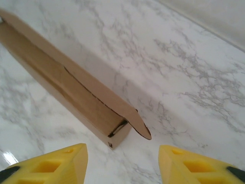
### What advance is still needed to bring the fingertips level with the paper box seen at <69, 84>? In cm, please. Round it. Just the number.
12

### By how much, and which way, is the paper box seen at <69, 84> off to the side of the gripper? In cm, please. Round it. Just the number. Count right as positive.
-7

